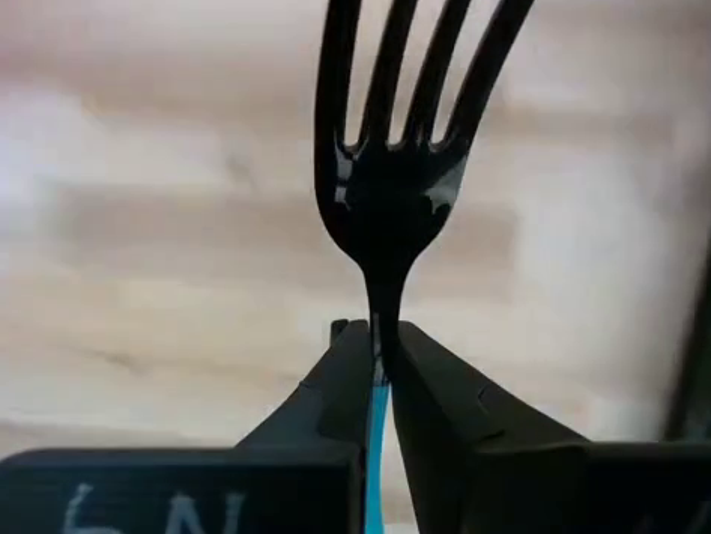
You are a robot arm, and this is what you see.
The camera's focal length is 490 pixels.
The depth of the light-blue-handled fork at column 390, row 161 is 0.09 m.
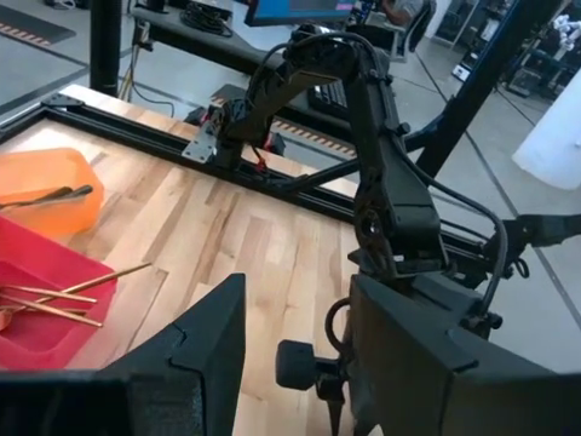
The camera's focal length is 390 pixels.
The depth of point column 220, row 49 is 1.03 m.
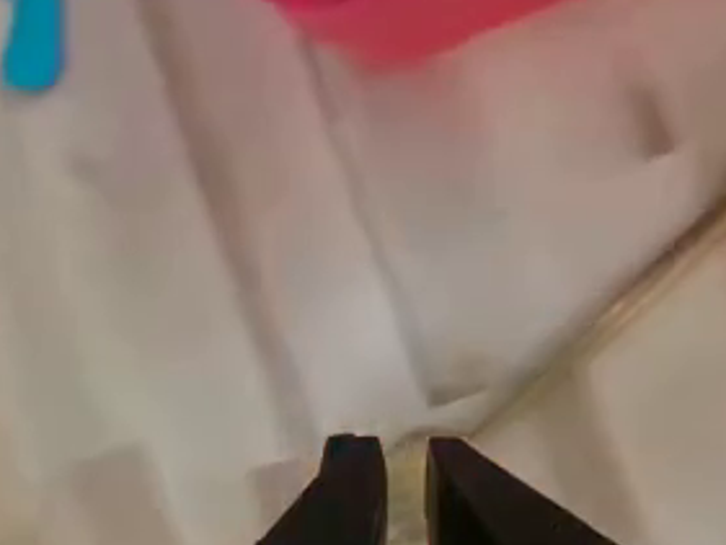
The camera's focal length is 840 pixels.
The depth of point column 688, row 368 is 0.23 m.
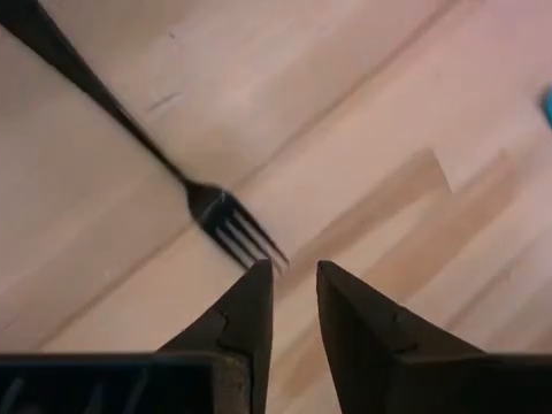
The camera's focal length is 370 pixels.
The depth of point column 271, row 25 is 0.18 m.
